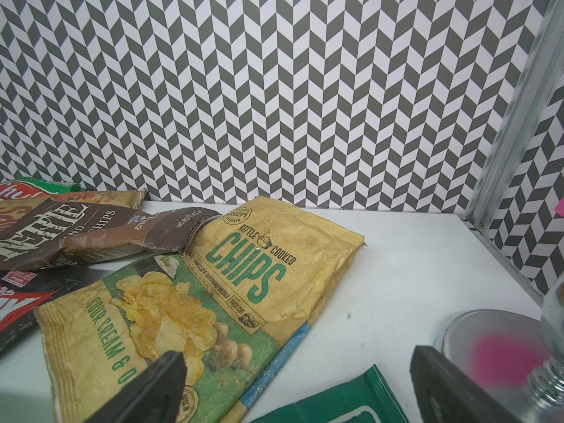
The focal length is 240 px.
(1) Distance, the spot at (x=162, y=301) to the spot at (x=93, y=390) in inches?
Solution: It comes to 3.3 inches.
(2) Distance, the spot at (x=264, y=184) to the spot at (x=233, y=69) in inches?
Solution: It comes to 7.8 inches.
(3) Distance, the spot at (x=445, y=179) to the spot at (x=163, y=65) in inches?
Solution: It comes to 21.3 inches.
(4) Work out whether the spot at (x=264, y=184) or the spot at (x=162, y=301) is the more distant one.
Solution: I think the spot at (x=264, y=184).
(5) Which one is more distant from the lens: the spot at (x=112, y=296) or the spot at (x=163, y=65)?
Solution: The spot at (x=163, y=65) is the more distant one.
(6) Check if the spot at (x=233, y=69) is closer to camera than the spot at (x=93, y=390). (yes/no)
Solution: no
